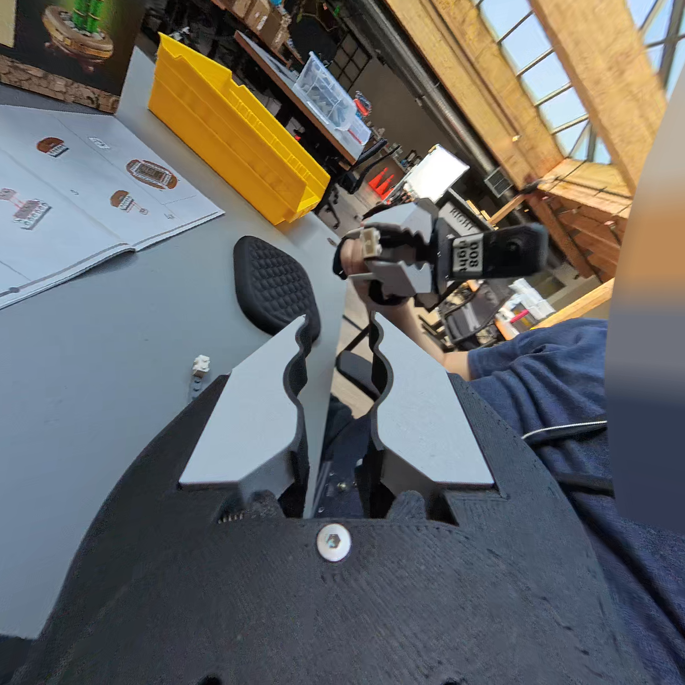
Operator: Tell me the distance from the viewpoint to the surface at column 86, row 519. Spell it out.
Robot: One hundred fifty-seven millimetres.
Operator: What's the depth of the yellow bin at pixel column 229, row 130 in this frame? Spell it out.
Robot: Four hundred sixty-six millimetres.
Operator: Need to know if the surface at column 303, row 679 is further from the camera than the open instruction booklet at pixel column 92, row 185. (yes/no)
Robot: No.
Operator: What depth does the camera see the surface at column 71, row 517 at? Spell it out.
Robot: One hundred fifty-five millimetres.
